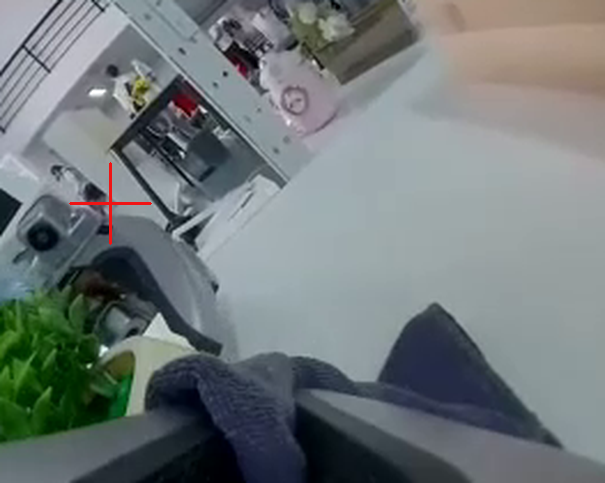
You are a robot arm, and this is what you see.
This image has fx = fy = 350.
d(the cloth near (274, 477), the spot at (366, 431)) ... 1 in
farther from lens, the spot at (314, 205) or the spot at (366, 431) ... the spot at (314, 205)
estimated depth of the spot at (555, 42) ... 6 in
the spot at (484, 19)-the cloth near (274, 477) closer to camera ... the cloth near (274, 477)
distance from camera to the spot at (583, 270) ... 4 in
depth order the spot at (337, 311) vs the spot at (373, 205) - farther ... the spot at (373, 205)
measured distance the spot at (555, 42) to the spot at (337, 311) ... 7 in
